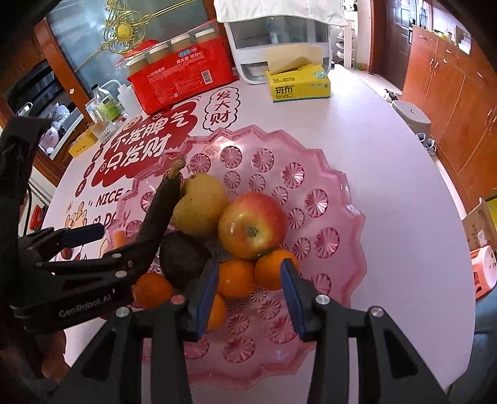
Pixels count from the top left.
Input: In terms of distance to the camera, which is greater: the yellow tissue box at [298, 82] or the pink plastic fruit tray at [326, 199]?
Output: yellow tissue box
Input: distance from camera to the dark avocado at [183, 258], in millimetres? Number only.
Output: 169
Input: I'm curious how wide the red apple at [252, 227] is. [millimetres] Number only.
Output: 63
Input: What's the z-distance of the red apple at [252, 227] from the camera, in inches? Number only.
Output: 6.5
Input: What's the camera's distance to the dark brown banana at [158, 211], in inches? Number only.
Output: 6.7
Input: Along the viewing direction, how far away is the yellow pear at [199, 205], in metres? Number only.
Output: 0.180
